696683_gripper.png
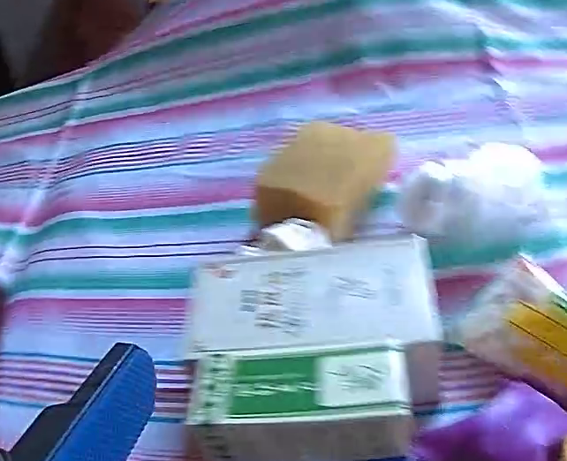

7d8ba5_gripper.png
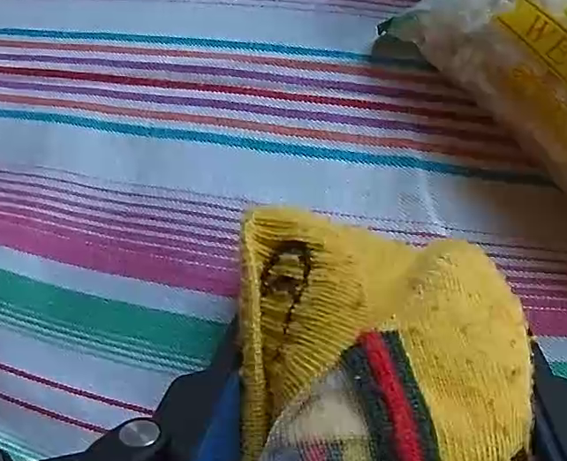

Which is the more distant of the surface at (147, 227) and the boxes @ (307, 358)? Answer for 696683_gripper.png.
The surface at (147, 227)
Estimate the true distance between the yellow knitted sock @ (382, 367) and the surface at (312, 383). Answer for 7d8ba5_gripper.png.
Around 13 millimetres
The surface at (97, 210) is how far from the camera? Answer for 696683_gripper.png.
Around 355 millimetres
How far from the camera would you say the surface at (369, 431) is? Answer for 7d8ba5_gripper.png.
Around 78 millimetres
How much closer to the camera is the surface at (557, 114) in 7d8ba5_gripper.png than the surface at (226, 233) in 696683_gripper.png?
199 millimetres
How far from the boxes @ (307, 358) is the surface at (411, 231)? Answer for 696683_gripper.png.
Around 106 millimetres
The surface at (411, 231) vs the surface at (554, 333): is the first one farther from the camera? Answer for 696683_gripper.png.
Yes
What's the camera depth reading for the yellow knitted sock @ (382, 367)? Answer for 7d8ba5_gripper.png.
Around 83 millimetres
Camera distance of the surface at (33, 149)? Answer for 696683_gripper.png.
Around 438 millimetres
